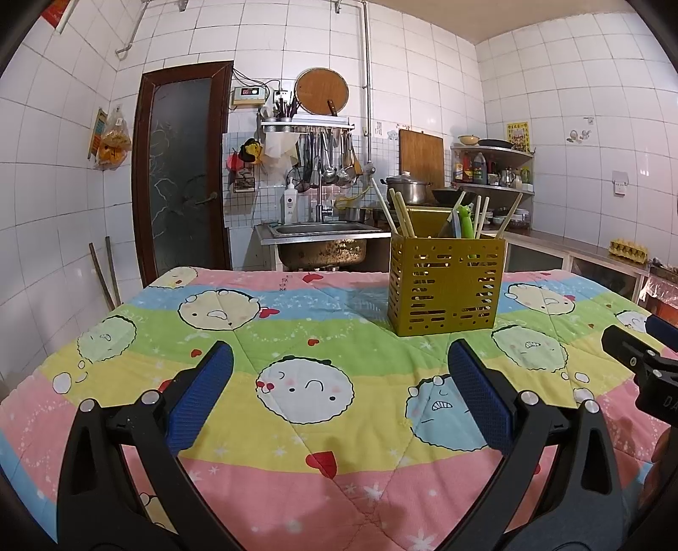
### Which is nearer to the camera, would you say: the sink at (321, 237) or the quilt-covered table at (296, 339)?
The quilt-covered table.

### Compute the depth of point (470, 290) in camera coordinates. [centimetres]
31.5 cm.

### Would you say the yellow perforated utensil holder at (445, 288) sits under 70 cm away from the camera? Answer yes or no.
Yes.

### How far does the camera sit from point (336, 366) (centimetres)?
26.7 cm.

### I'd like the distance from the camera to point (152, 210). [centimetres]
130.2 cm.

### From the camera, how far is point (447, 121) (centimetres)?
182.4 cm.

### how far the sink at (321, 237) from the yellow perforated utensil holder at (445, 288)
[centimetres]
83.1 cm.

